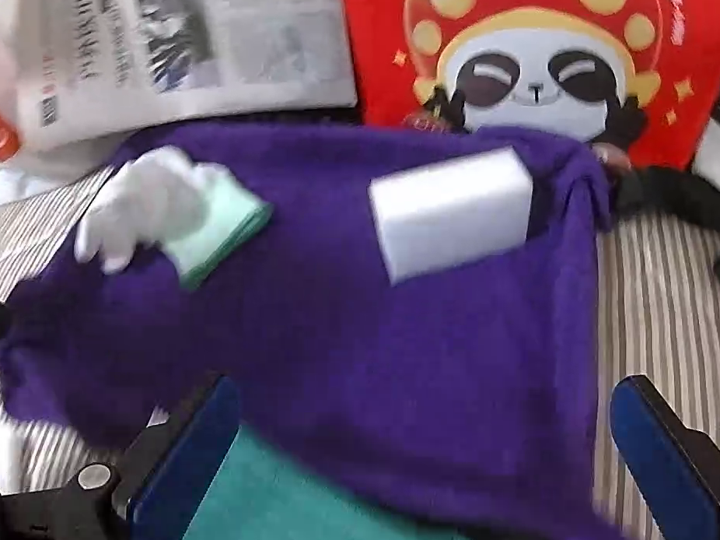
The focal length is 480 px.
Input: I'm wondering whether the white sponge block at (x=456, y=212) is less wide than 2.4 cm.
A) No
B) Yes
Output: A)
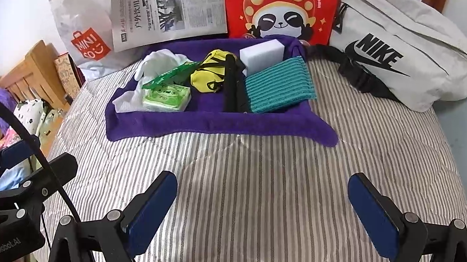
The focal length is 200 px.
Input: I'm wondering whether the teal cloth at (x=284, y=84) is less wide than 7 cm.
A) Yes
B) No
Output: B)
